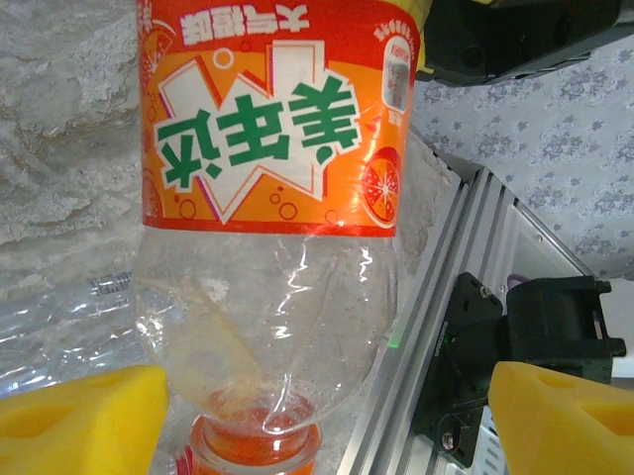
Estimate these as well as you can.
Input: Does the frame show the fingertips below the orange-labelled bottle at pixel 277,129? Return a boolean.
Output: True
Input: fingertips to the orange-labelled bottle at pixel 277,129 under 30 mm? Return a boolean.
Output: False
